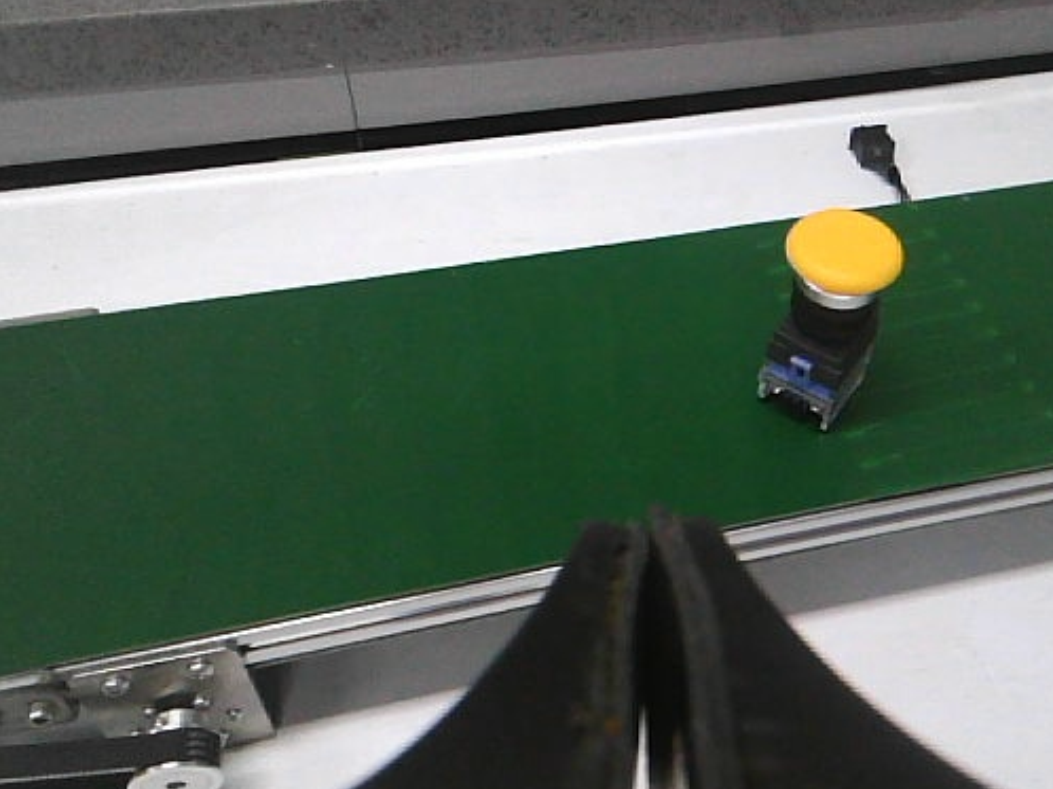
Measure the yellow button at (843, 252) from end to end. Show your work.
Physical size ≈ 3.5 cm
Edge pixels: (787, 252), (901, 252)
Size in the image = 901 - 787 = 114 px
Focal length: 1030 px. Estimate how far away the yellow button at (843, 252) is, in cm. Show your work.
Distance = focal length × physical size / size in the image = 1030 × 3.5 / 114 = 31.6 cm
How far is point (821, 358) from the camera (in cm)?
34.9
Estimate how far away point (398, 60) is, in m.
0.555
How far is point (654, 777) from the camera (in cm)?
10.9
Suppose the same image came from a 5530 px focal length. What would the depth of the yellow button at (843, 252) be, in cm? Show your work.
Distance = focal length × physical size / size in the image = 5530 × 3.5 / 114 = 169.8 cm
